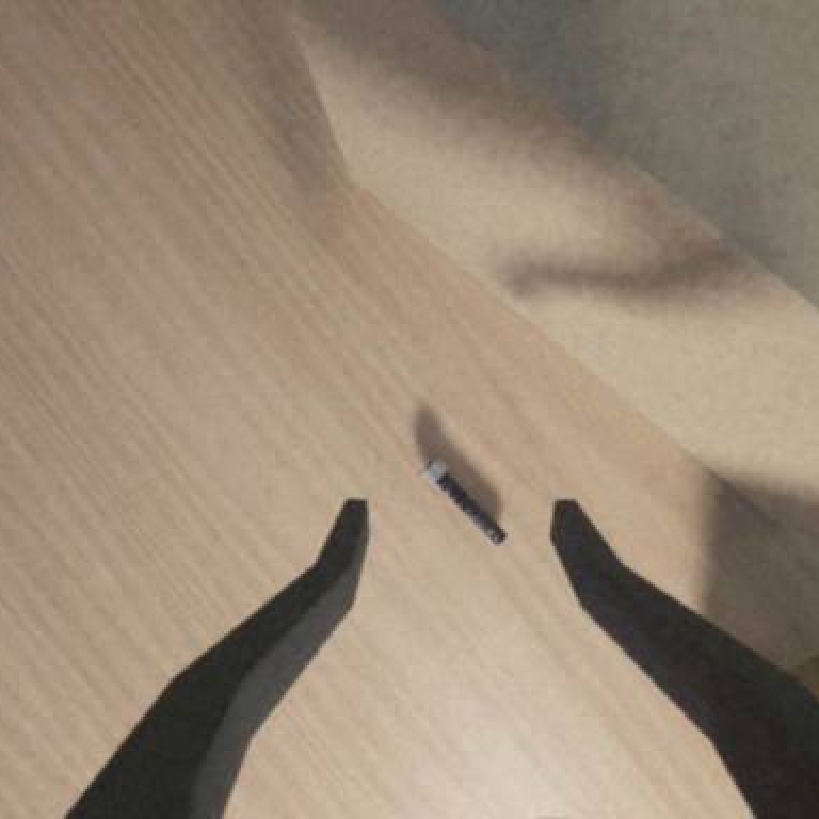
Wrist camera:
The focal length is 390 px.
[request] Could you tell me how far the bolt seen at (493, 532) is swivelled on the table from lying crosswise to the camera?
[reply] 46 degrees
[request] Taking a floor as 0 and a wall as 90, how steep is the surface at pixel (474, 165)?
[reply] 90 degrees
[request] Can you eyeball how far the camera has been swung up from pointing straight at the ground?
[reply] 4 degrees
